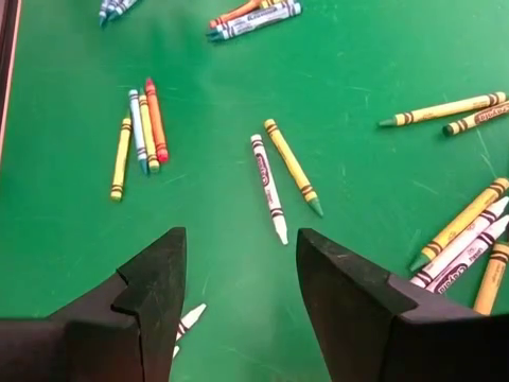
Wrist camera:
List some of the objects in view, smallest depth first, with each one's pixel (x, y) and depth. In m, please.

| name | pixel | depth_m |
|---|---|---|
| white crayon | [192, 317] | 0.248 |
| white crayon | [276, 211] | 0.259 |
| yellow crayon | [435, 111] | 0.261 |
| yellow crayon | [271, 128] | 0.285 |
| yellow crayon | [118, 184] | 0.296 |
| orange crayon | [159, 140] | 0.303 |
| yellow crayon | [144, 110] | 0.318 |
| blue crayon | [135, 108] | 0.320 |

